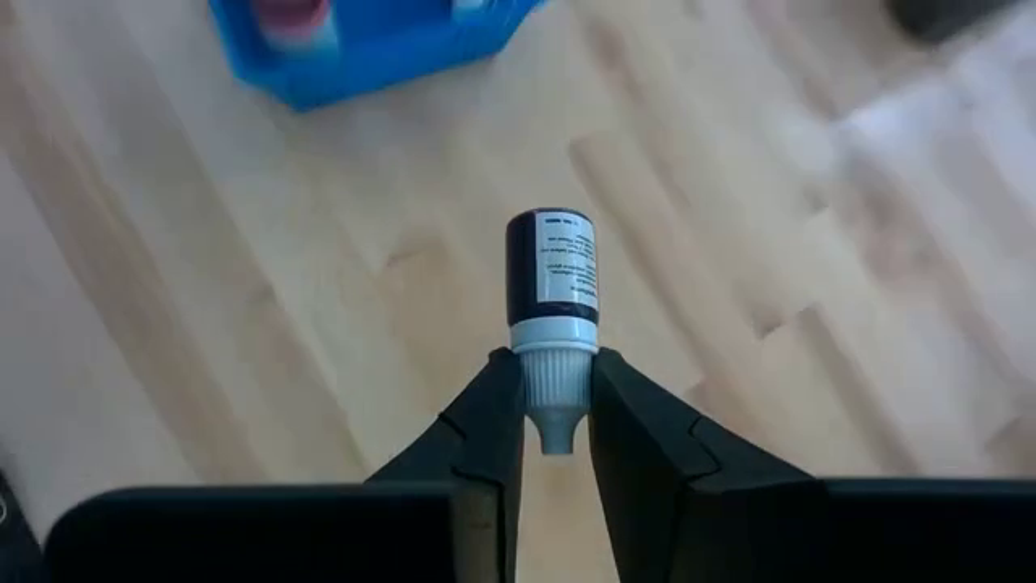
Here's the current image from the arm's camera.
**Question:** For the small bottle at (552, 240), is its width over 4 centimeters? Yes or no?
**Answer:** No

